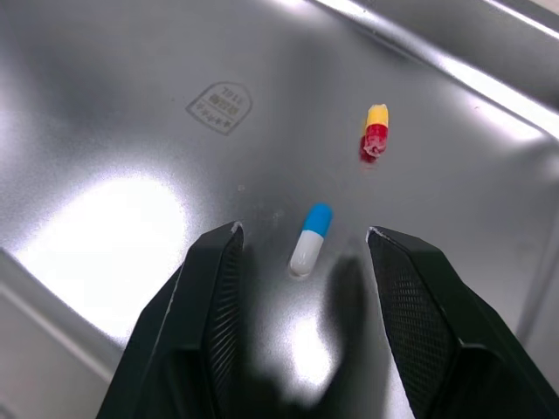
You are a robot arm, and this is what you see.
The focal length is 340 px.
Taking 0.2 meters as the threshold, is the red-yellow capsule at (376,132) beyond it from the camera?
No.
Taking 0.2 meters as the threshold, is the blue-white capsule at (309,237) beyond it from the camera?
No.
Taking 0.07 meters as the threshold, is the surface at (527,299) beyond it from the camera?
Yes.
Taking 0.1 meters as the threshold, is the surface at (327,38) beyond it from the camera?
Yes.
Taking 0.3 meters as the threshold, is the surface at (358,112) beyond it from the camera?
No.
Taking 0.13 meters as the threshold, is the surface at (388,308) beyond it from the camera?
No.
